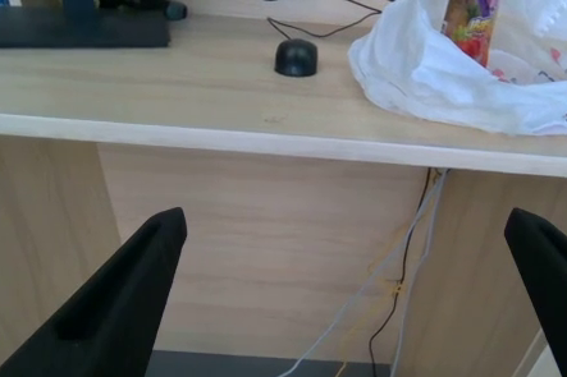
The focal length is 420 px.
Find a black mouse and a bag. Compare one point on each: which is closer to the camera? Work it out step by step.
Black mouse: at (297, 53), depth ≈ 48.0 cm
Bag: at (547, 90), depth ≈ 33.2 cm
Compare the depths: 33.2 < 48.0
Closer: bag
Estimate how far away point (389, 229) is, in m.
0.95
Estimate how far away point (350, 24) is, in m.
0.71
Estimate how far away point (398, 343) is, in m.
1.14
